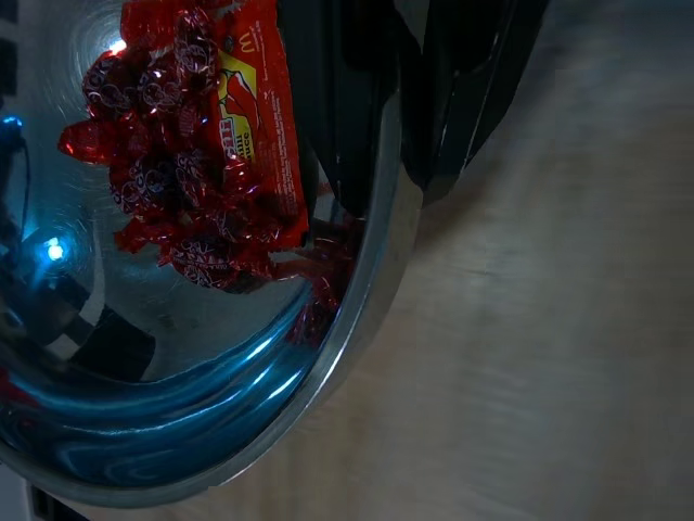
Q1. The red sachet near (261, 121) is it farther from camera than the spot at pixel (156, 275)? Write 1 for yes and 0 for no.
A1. 0

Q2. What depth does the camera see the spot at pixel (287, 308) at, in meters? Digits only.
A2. 0.129

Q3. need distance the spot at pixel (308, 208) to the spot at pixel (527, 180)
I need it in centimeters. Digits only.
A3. 7.7

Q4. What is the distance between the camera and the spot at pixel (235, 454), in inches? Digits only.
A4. 4.1

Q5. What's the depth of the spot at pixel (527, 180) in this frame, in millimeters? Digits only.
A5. 150

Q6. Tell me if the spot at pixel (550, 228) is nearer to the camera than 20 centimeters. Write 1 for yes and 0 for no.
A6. 1

